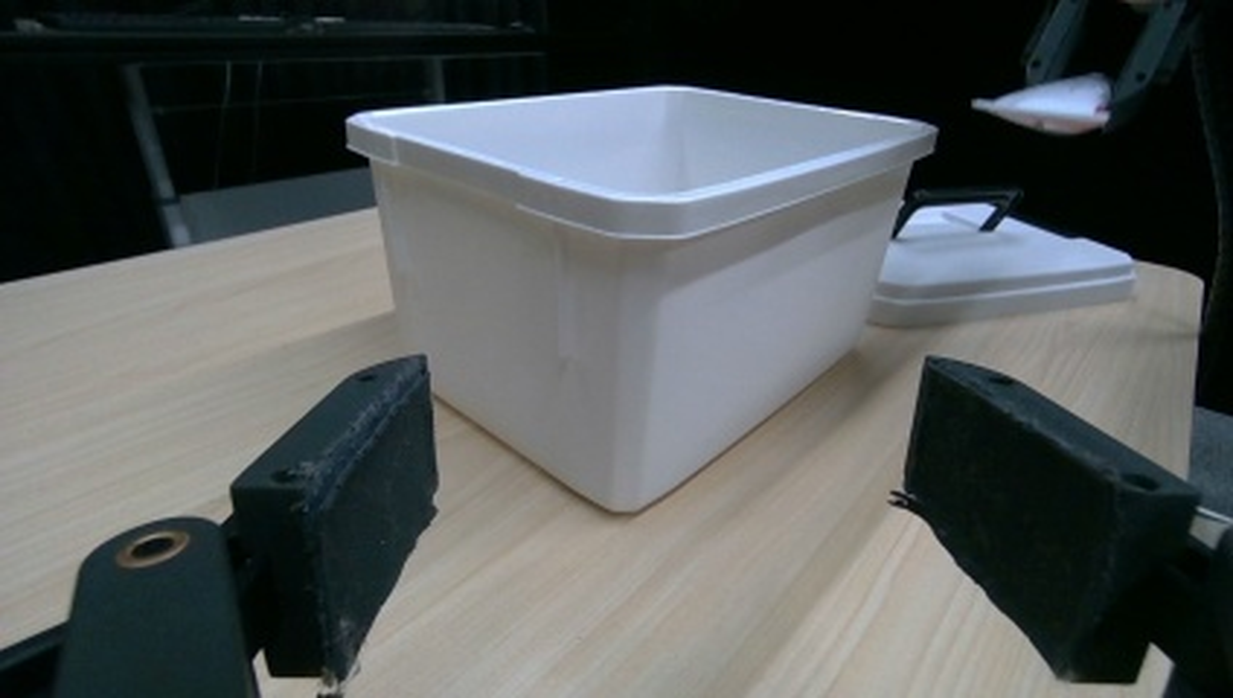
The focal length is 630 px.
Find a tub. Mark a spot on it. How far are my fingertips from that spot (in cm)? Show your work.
Where the fingertips would meet: at (670, 391), depth ≈ 11.4 cm
Tub: at (641, 274), depth ≈ 19.6 cm
Forward = object depth − fingertip depth = 19.6 − 11.4 = 8.2 cm
Right of the fingertips ≈ -0.2 cm
Down from the fingertips ≈ -3.1 cm
Straight-line distance = √(forward² + right² + down²) = √(8.2² + (-0.2)² + (-3.1)²) = 8.8 cm
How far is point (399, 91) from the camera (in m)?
1.830
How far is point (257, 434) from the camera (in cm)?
28.6
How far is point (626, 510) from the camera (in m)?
0.246
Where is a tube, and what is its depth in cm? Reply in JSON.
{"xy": [1051, 103], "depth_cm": 23.0}
